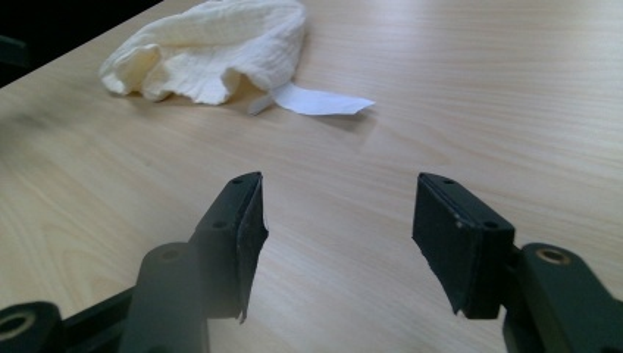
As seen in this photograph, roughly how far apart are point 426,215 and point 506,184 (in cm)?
10.7

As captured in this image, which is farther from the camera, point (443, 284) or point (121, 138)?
point (121, 138)

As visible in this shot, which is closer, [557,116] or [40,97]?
[557,116]

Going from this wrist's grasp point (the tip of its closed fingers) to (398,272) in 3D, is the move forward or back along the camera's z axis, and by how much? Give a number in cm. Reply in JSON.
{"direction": "forward", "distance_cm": 3.9}

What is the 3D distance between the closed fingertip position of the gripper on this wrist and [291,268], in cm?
6.9

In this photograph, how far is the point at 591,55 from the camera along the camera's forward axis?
9.02 inches

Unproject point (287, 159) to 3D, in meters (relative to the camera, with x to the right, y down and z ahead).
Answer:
(-0.016, -0.011, 0.222)

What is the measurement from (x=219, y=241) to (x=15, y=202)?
295 mm

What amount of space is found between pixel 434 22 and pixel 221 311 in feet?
1.089

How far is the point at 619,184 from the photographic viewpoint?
0.158m

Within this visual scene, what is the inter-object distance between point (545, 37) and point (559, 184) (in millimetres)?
159

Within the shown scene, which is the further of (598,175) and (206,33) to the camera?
(206,33)

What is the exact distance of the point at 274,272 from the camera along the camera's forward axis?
0.165 metres

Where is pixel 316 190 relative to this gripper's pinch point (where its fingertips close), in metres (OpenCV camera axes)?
(-0.005, 0.002, 0.085)

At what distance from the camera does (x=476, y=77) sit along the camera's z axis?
0.240 m

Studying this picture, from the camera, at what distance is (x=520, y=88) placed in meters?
0.221

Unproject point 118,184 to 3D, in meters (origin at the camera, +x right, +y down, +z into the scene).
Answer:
(-0.149, 0.007, 0.245)

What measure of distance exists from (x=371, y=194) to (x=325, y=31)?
238mm

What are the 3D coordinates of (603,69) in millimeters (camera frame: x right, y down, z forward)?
(199, -72, 217)

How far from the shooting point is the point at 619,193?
0.155 metres

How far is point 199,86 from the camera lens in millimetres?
325

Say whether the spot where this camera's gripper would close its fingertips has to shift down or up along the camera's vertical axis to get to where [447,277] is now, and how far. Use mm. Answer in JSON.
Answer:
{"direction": "down", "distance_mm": 20}

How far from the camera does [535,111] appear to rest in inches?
8.02

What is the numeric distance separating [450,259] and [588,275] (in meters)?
0.027

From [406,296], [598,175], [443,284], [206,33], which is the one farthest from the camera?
[206,33]

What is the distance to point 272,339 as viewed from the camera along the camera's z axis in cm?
14.3

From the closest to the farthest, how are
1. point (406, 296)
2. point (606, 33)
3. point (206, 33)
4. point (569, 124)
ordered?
point (406, 296) → point (569, 124) → point (606, 33) → point (206, 33)
